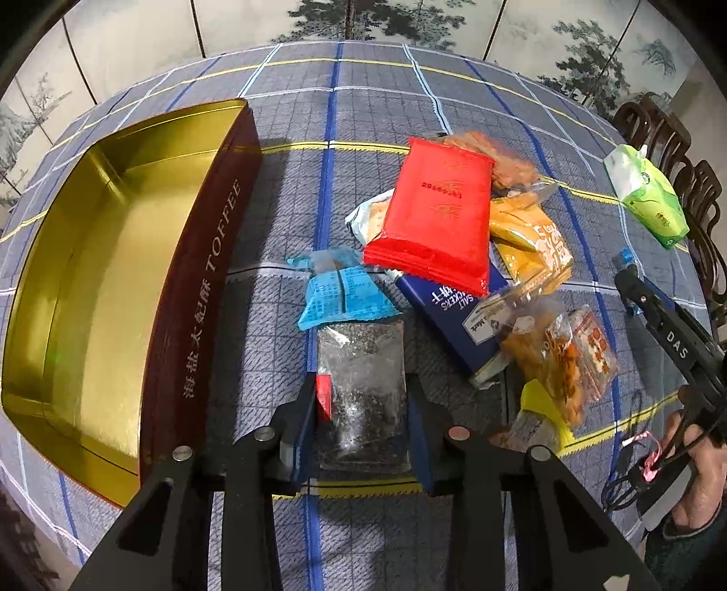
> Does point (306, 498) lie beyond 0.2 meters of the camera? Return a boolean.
False
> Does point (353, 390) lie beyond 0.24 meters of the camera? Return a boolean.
False
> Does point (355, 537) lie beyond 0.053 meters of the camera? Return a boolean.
True
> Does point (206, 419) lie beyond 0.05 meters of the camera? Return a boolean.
True
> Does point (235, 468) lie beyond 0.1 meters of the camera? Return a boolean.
False
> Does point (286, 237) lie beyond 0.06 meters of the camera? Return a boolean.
True
